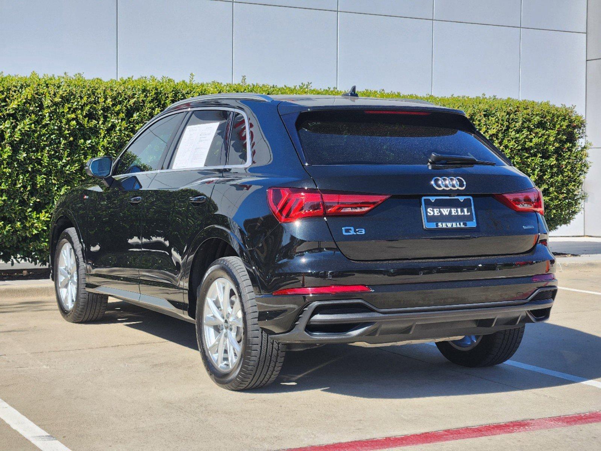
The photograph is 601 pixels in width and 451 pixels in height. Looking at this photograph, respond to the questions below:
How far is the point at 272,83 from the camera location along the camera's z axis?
46.9 ft

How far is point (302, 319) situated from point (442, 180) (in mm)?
1163

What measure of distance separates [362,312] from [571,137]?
9.99 meters

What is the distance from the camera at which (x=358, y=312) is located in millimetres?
4578

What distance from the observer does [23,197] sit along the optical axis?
9594 millimetres

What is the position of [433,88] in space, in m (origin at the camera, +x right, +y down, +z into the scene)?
(2.52, -2.60, 15.80)

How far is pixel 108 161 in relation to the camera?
6.98m

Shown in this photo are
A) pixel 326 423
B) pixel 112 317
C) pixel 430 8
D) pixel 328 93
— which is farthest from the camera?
pixel 430 8

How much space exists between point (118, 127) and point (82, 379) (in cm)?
507

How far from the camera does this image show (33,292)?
9.10m

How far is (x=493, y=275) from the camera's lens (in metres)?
4.89

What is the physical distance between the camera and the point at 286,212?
15.2 feet

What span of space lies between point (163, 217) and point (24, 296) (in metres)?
3.87

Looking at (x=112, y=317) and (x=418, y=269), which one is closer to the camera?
(x=418, y=269)

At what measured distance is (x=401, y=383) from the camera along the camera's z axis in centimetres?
545

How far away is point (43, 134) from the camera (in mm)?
9617

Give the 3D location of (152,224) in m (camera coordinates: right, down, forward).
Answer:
(-1.08, -0.01, 6.04)

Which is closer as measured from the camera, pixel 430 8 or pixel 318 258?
pixel 318 258

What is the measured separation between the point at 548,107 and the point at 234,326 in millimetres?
9522

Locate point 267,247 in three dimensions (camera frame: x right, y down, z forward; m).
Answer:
(-0.19, 0.12, 4.70)

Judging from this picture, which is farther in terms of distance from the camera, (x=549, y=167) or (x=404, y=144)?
(x=549, y=167)

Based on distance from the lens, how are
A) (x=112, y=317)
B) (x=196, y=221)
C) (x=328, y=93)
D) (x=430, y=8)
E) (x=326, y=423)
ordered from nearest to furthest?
1. (x=326, y=423)
2. (x=196, y=221)
3. (x=112, y=317)
4. (x=328, y=93)
5. (x=430, y=8)

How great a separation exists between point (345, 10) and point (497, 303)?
35.8 feet
